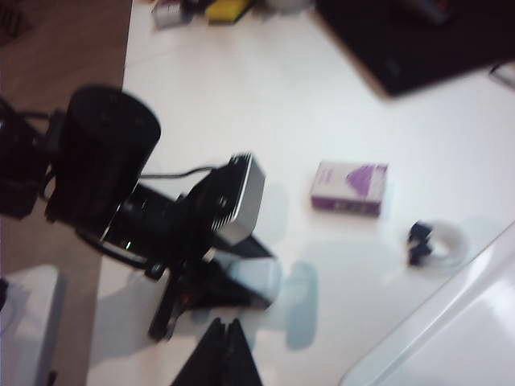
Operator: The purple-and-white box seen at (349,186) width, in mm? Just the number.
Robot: 74
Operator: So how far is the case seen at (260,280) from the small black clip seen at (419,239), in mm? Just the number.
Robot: 155
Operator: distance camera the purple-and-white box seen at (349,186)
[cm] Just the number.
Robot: 39.0
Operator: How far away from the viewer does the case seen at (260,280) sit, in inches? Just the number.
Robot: 13.9
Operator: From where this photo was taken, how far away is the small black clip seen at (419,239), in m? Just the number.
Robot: 0.345
